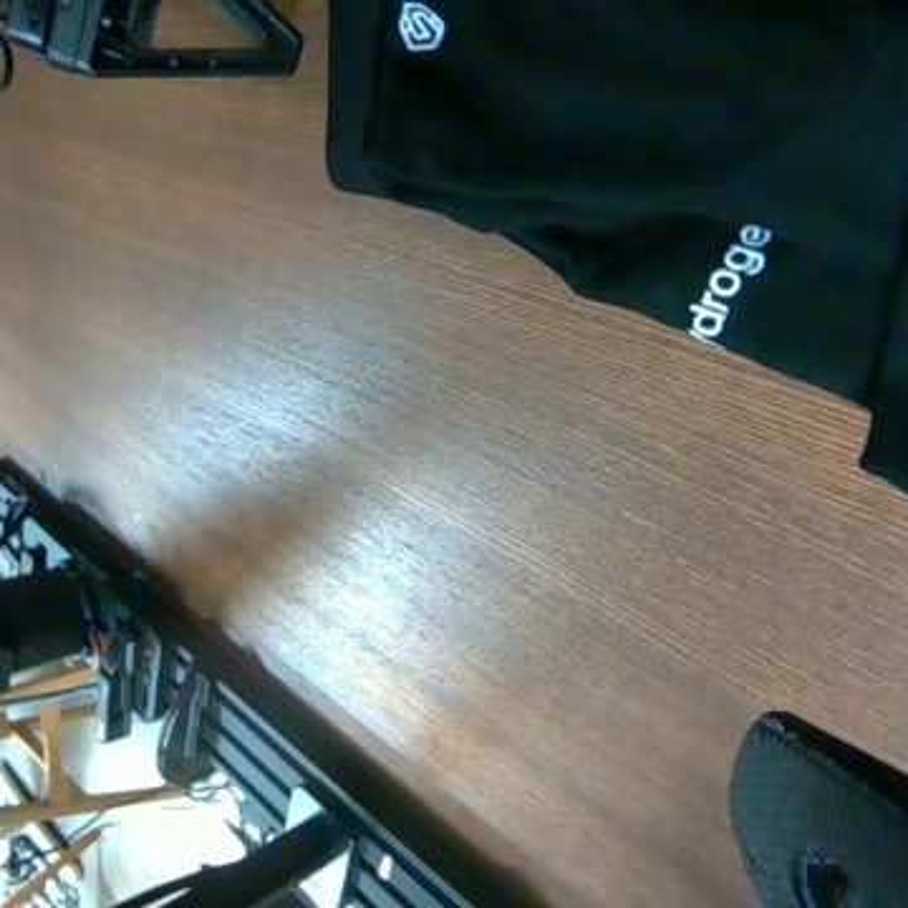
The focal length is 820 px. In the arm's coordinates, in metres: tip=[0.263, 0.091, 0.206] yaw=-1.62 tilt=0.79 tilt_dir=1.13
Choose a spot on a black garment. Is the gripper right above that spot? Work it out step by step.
Black garment: at (904, 134)
Going straight down, the gripper lands at: (841, 488)
Error right in the image ≈ 0.012 m
Error up in the image ≈ 0.098 m
Image right, in the arm's axes = (cos(yaw), sin(yaw)) = (cos(-1.62), sin(-1.62)) = (-0.049, -0.999)
Image up, in the arm's axes = (-sin(yaw), cos(yaw)) = (0.999, -0.049)
Move = error right × image right + error up × image up = 0.012 × (-0.049, -0.999) + 0.098 × (0.999, -0.049) = (0.097, -0.017) m
Goal = tip + move = (0.263, 0.091) + (0.097, -0.017) = (0.360, 0.074) m
Distance to move = √(0.097² + (-0.017)²) = 0.098 m
Lined up (within 0.02 m)? 0.098 ≥ 0.02, so no
